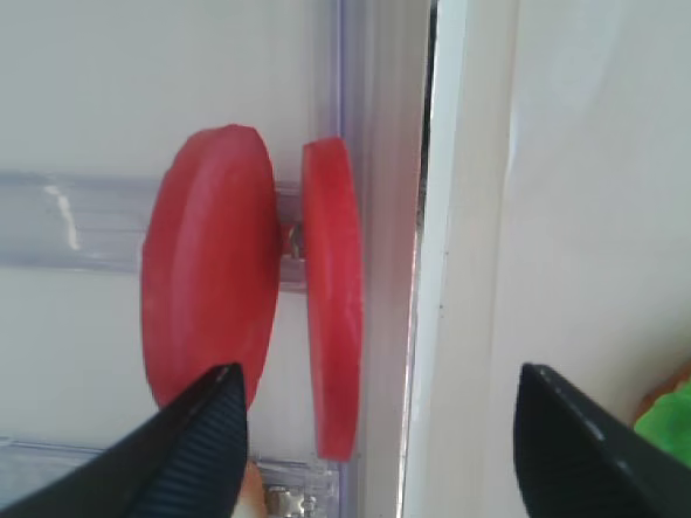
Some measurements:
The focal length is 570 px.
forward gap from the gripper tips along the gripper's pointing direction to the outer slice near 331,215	0.9cm.
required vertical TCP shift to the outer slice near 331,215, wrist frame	Up 3.5cm.
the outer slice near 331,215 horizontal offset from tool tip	Left 1.0cm.
